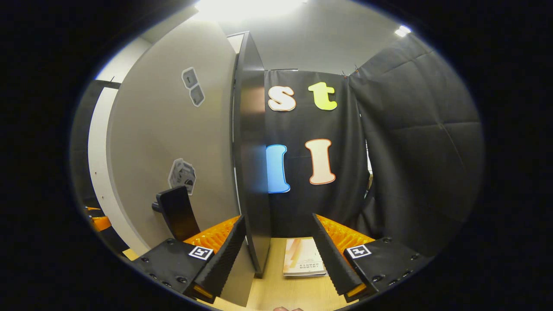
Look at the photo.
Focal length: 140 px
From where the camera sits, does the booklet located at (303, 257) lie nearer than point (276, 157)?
yes
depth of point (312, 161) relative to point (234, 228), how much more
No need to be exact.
28 inches
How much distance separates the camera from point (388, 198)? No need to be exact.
21 inches
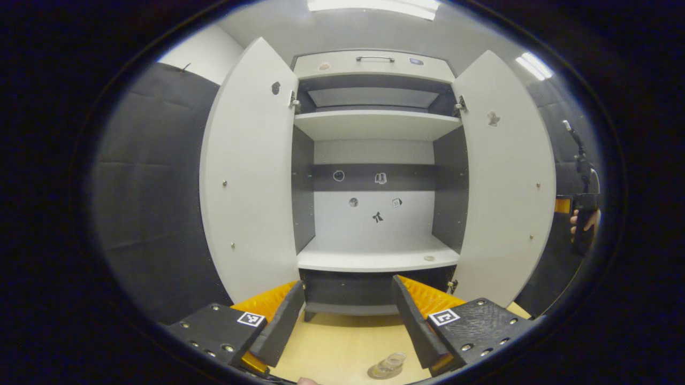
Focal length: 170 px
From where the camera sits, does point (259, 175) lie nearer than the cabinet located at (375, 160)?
yes
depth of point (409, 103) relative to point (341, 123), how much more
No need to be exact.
4 inches
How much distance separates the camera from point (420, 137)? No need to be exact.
24 inches
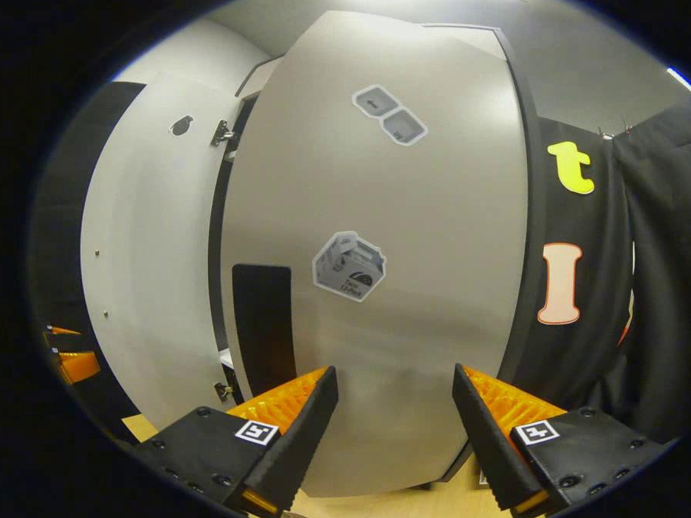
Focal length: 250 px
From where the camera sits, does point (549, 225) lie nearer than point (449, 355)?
no
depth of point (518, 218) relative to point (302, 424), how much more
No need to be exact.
3 inches
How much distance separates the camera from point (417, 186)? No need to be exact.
8 inches
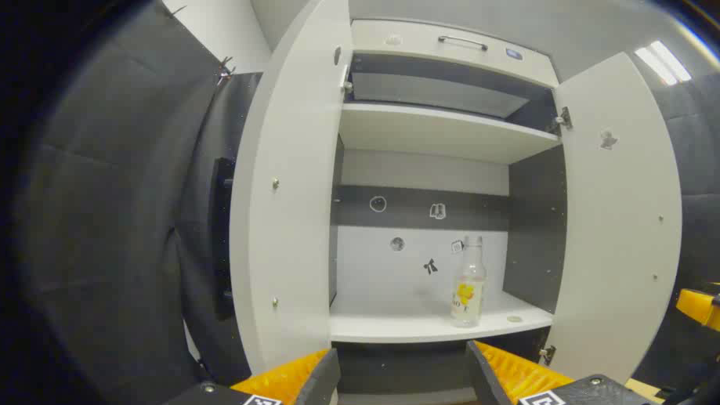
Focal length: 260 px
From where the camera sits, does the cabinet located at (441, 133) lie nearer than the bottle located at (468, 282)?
no
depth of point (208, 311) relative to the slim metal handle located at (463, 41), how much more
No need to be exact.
16 inches
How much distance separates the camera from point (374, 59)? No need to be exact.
18 inches
